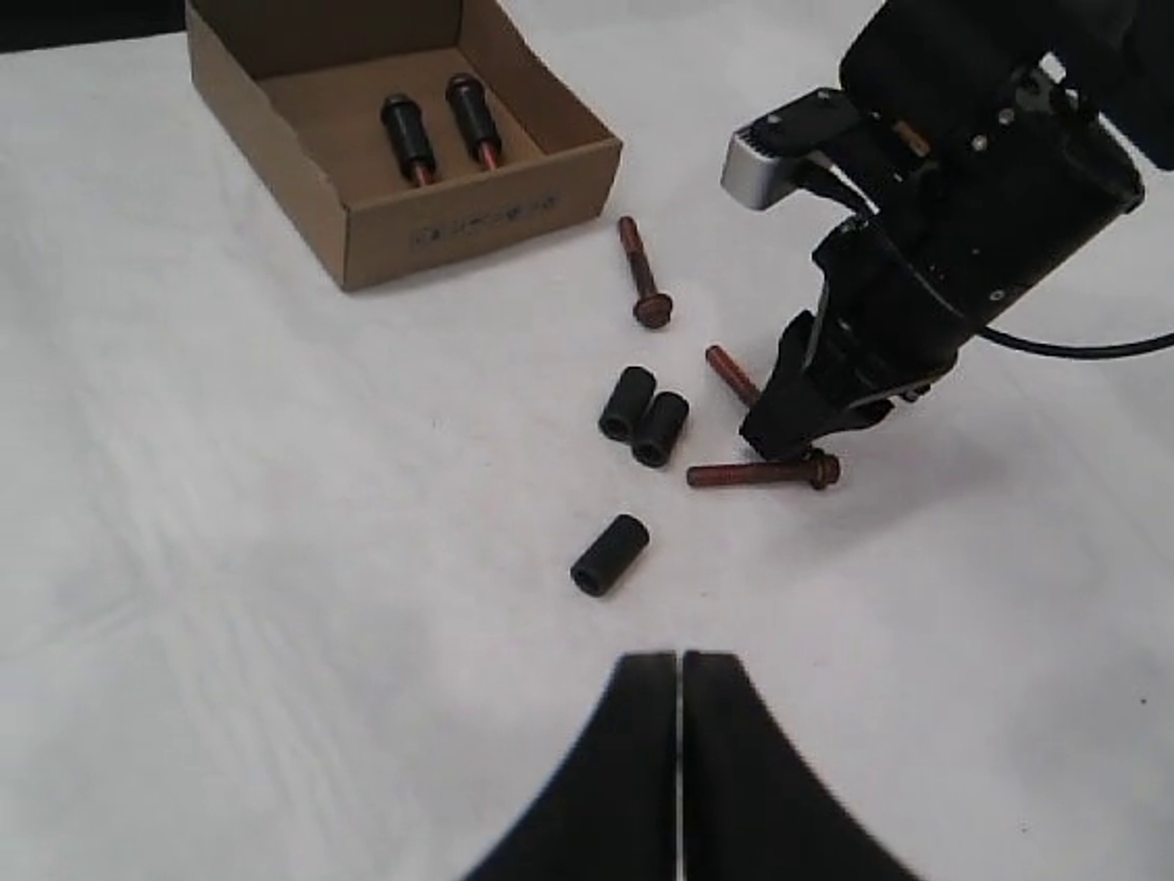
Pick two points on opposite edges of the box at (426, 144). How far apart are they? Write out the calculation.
Physical span ~ 18.3 cm
Edge pixels: (238, 144), (619, 144)
Span in pixels = 619 - 238 = 381 px
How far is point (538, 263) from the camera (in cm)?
53.0
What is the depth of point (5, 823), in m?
0.326
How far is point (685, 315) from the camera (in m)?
0.541
